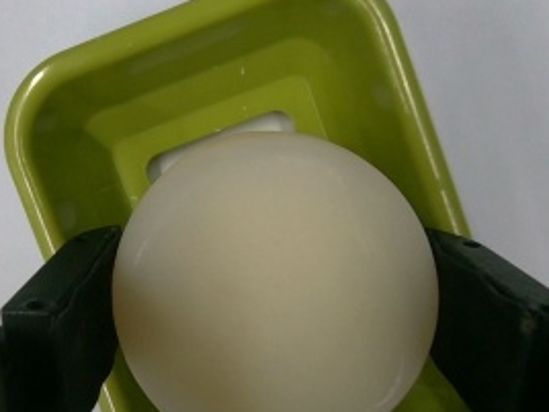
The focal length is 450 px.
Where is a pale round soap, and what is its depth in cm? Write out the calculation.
Position in the image: (275, 271)
Edges: (113, 296), (437, 296)
Apparent size = 437 − 113 = 324 px
True size ≈ 5.9 cm
Distance from the camera = focal length × true size / apparent size = 450 × 5.9 / 324 = 8.2 cm
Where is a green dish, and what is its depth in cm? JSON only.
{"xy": [283, 46], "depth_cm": 11.8}
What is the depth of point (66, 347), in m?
0.068
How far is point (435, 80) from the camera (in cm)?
12.9
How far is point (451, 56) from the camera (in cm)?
12.8
